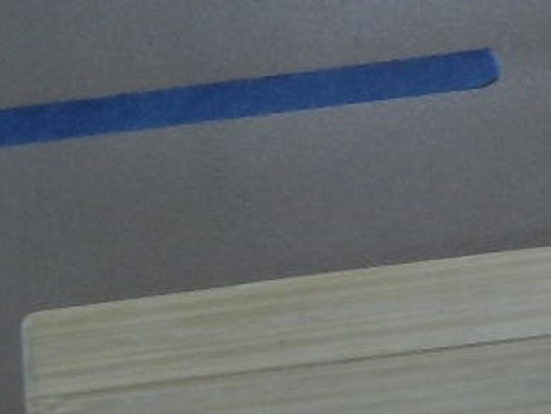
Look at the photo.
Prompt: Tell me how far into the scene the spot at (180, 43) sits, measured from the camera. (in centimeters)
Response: 22.2

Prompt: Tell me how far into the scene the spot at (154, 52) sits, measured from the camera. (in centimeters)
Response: 22.2

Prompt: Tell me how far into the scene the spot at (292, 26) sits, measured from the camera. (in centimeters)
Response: 22.1

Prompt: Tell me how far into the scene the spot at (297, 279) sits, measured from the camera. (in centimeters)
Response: 19.2

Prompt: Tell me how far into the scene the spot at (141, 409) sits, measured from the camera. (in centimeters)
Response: 18.7

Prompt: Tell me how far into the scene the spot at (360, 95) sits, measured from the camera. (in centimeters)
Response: 21.6

